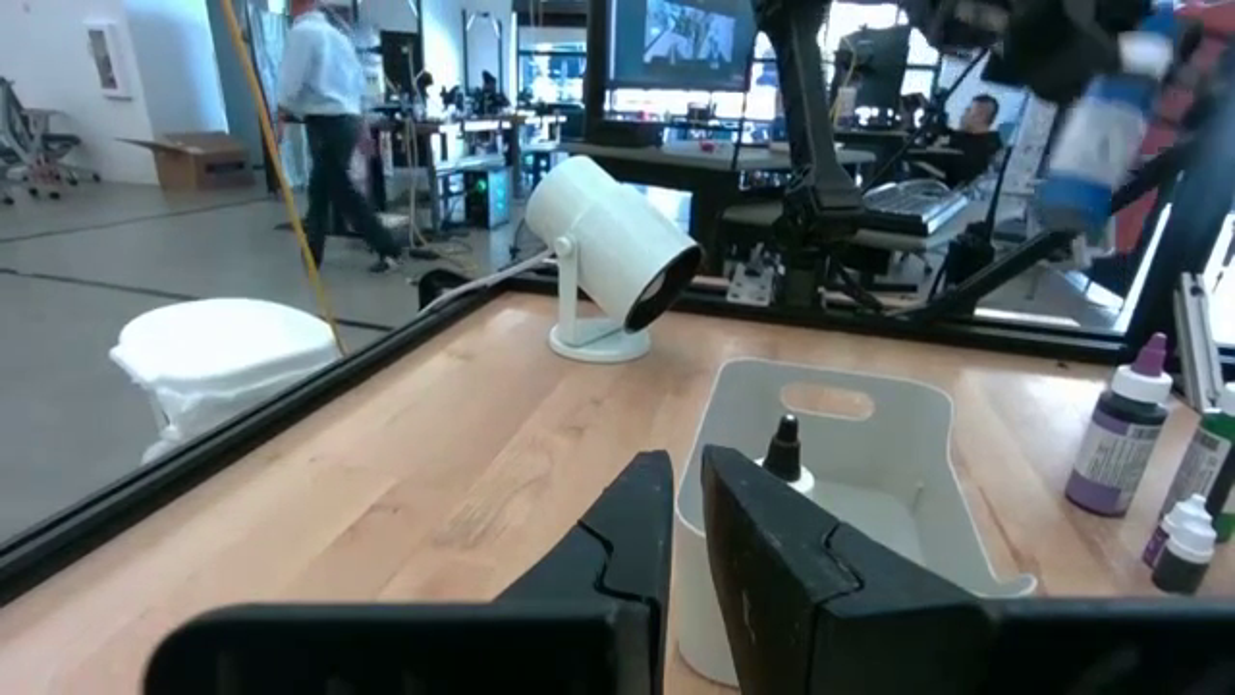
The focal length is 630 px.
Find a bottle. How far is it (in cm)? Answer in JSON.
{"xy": [1129, 412], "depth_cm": 38.3}
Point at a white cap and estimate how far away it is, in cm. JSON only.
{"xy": [1189, 543], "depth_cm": 33.1}
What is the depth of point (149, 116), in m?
4.323
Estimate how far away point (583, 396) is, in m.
0.535
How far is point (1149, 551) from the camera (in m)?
0.354
